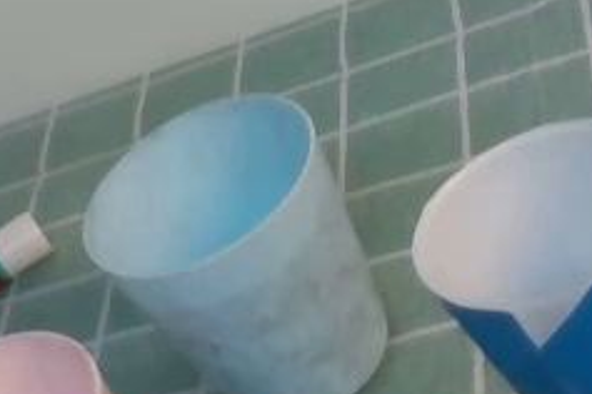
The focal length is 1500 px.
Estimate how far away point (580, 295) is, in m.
0.294
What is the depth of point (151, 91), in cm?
69.8
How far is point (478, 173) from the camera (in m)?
0.339
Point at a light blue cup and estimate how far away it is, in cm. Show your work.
Position in the image: (218, 223)
Edges: (150, 135), (374, 370)
Size in the image = sqrt((374 - 150)^2 + (370 - 135)^2) = 325 px
Actual size: about 10.6 cm
Depth = focal length * actual size / size in the image = 1500 * 10.6 / 325 = 48.9 cm
